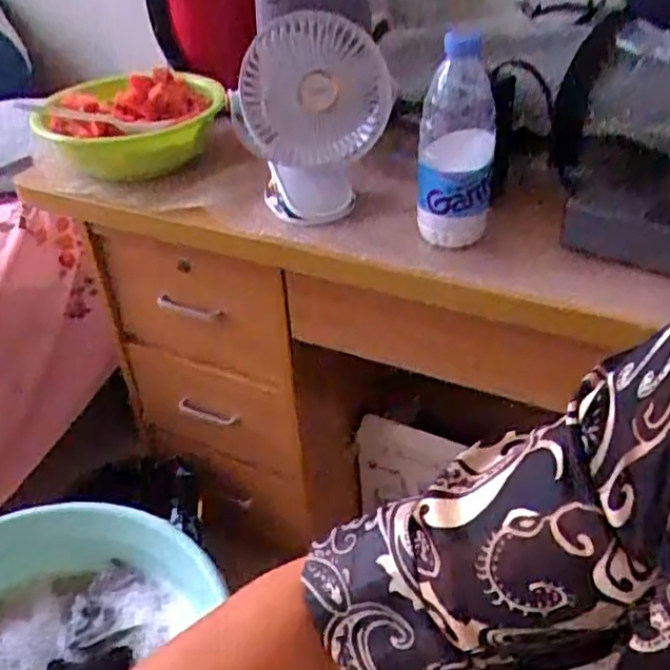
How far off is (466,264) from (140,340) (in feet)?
1.82

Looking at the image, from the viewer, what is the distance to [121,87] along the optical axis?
2.994 ft

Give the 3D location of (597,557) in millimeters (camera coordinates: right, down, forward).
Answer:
(101, 85, 275)

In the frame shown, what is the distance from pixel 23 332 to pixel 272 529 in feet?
1.75

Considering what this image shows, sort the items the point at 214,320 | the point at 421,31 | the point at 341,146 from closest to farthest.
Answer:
the point at 341,146
the point at 214,320
the point at 421,31

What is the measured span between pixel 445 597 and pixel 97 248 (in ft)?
2.95

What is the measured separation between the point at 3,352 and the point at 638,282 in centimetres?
93.8

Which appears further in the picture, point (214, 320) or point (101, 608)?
point (214, 320)

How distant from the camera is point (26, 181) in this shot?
35.27 inches

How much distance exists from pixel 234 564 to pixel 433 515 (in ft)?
3.34

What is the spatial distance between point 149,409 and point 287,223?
481mm

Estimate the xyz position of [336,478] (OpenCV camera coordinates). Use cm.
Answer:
(0.3, 25.0, 124.8)

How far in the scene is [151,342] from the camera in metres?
1.08

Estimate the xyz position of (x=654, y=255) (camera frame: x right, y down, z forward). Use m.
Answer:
(0.332, -0.083, 0.746)

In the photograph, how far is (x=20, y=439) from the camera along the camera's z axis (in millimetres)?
1200

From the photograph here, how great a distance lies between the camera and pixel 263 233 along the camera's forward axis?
31.65 inches

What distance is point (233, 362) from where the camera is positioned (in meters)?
1.11

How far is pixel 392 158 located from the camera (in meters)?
0.87

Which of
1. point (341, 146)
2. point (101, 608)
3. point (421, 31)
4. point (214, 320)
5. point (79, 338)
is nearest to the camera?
point (101, 608)

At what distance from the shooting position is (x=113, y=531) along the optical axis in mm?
711

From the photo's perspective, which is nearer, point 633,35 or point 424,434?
point 633,35

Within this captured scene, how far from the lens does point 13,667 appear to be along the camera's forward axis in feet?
2.14
